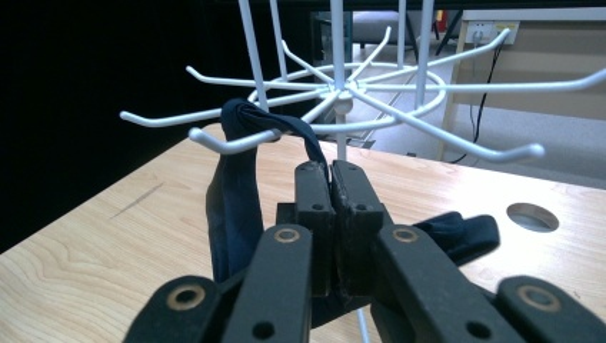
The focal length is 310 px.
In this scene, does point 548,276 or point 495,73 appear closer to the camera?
point 548,276

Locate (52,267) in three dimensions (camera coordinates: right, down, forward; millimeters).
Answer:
(-280, 108, 345)

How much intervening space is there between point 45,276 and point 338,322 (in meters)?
0.319

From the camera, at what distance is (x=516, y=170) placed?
1448 mm

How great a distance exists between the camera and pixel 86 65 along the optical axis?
2.901 ft

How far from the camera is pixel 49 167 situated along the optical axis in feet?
2.829

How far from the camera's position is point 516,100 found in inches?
49.25

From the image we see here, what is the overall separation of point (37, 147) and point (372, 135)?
1.535 metres

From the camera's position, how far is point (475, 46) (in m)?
1.202

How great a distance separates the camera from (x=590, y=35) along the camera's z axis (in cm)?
105.1

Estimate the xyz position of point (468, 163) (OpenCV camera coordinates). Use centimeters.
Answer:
(81.0, -3.7, 151.4)

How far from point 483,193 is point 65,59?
1.033 meters

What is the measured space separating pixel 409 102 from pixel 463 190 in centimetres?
194.7

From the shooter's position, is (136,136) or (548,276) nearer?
(548,276)

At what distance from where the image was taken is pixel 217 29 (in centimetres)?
122.5

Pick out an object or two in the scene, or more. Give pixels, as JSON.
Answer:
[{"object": "dark strap", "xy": [239, 193]}]

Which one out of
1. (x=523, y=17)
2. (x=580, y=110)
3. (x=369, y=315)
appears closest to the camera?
(x=369, y=315)

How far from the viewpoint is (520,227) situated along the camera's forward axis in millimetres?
338
